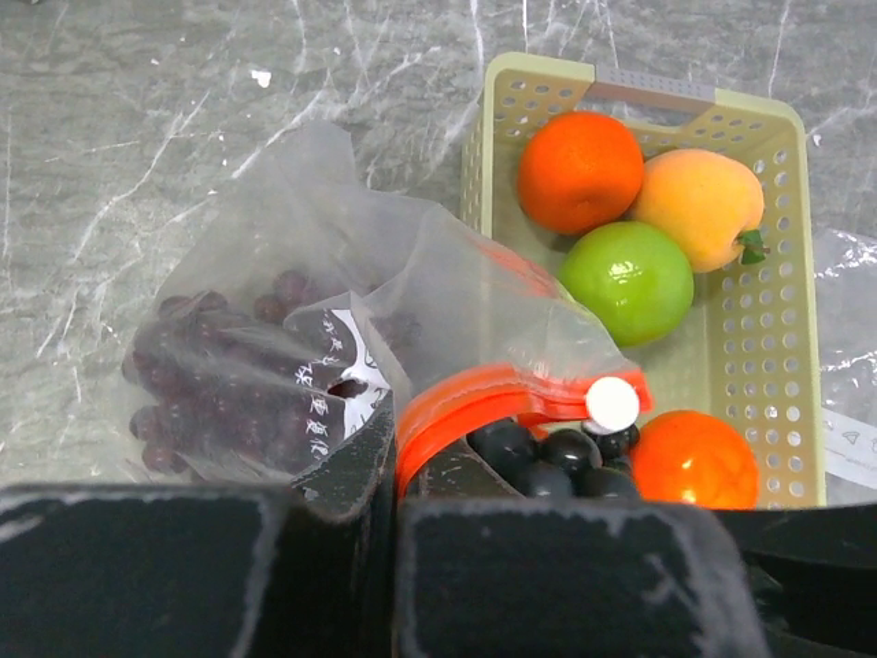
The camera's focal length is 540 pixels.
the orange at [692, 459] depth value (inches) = 12.6
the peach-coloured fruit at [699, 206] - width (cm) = 7.2
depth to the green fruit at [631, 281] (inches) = 12.0
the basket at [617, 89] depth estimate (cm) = 30.6
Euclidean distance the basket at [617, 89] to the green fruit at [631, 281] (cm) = 11.1
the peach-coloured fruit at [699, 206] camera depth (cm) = 32.0
